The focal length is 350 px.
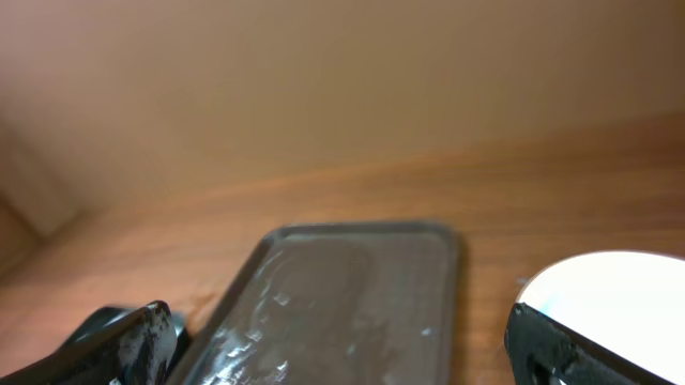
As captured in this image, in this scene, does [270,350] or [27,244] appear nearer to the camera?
[270,350]

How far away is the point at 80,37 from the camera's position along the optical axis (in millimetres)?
637

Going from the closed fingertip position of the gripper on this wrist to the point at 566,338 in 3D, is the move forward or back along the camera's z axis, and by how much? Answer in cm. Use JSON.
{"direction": "back", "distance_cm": 2.3}

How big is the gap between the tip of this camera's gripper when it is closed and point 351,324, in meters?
0.31

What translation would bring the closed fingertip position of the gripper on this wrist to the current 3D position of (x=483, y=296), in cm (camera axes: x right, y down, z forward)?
(15.1, 7.6, 26.7)

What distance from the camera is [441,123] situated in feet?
1.97

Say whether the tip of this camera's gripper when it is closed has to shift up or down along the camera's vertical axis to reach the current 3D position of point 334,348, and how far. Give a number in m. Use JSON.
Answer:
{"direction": "down", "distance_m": 0.131}

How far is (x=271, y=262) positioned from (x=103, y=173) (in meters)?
0.60

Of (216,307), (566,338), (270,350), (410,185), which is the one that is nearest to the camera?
(566,338)

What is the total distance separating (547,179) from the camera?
481 mm

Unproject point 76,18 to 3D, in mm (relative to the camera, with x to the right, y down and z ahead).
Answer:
(-470, -308, 614)

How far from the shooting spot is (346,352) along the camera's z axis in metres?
0.36

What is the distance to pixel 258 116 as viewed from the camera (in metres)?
0.66

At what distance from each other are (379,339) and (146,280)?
426 millimetres

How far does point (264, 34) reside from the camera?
0.57 m

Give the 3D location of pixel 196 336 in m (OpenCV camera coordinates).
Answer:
(-0.177, 0.180, 0.428)

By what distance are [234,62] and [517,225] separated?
51.6 centimetres

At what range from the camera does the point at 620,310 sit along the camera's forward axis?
0.30 metres

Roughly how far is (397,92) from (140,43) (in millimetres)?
467

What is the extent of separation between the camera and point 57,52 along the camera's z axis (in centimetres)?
66.5

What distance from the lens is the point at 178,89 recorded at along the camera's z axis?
66.2 cm

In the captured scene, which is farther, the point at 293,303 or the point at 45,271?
the point at 45,271

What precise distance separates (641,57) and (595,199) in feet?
0.76

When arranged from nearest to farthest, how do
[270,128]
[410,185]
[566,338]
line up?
[566,338] < [410,185] < [270,128]

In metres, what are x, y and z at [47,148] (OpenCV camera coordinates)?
(-0.702, -0.104, 0.827)

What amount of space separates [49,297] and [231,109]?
0.48 metres
